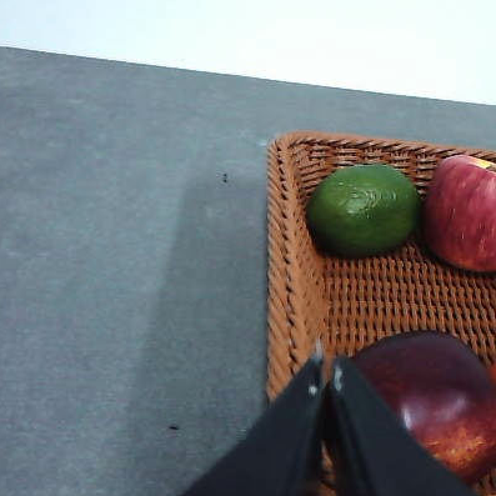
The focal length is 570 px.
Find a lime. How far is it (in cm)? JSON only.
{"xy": [364, 209], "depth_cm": 33.8}
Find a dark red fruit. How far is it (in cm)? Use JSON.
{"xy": [435, 399], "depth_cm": 19.7}
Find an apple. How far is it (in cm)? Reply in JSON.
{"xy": [481, 211], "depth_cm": 33.7}
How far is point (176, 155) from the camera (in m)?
0.490
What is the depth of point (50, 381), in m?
0.266
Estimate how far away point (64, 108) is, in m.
0.543
